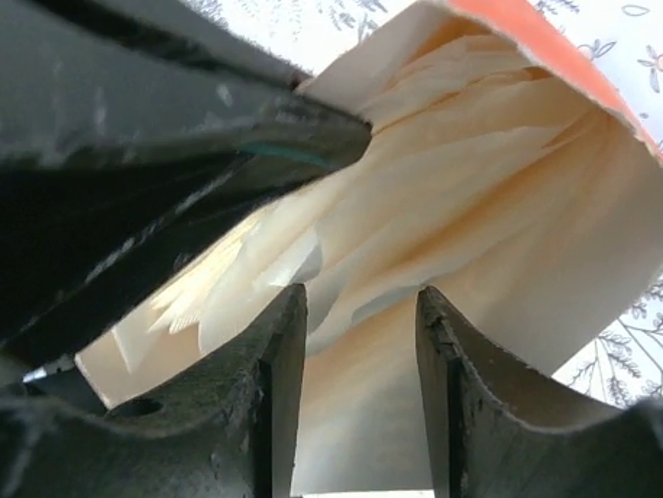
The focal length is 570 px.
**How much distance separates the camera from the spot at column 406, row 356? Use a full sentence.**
Looking through the camera, the spot at column 406, row 356 is about 148 mm away.

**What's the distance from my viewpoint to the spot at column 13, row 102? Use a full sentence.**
Measured from the camera, the spot at column 13, row 102 is 47 mm away.

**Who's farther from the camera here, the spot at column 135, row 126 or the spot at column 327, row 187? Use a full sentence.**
Of the spot at column 135, row 126 and the spot at column 327, row 187, the one farther from the camera is the spot at column 327, row 187.

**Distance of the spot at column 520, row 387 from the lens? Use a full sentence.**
The photo places the spot at column 520, row 387 at a depth of 82 mm.

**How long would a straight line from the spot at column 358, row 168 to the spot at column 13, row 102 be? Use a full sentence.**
The 3D distance between the spot at column 358, row 168 and the spot at column 13, row 102 comes to 98 mm.

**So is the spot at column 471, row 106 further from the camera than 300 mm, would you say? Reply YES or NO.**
NO

